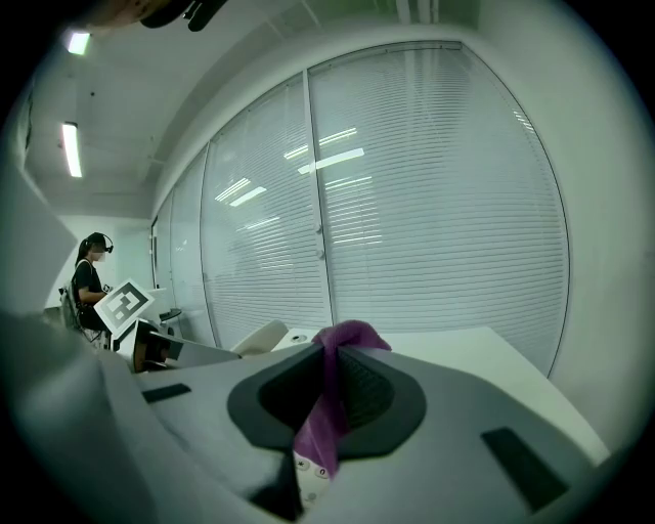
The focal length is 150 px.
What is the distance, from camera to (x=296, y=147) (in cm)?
68.2

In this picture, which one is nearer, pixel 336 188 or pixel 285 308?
pixel 336 188

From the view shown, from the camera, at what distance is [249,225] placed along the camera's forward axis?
2.714ft

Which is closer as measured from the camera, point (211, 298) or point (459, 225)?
point (459, 225)

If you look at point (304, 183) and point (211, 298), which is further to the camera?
point (211, 298)

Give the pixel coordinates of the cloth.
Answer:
(333, 404)

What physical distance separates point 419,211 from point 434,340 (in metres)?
0.452

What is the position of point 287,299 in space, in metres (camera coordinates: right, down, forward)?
(-0.205, 0.179, 0.734)

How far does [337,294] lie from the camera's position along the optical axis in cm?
63.5

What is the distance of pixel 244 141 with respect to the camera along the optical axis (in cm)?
86.4

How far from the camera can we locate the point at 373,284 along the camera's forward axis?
0.574 m

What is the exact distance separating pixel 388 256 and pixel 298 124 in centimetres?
84.6

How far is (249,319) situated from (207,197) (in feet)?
3.538

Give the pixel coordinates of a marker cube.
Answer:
[125, 304]

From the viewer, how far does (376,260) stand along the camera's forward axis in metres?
0.566

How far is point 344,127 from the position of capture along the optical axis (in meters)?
0.580

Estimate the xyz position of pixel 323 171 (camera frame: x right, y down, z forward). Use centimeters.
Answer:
(-2.2, -40.8, 63.0)

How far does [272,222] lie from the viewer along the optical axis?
75.0 cm

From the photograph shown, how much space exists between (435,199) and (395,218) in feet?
0.538
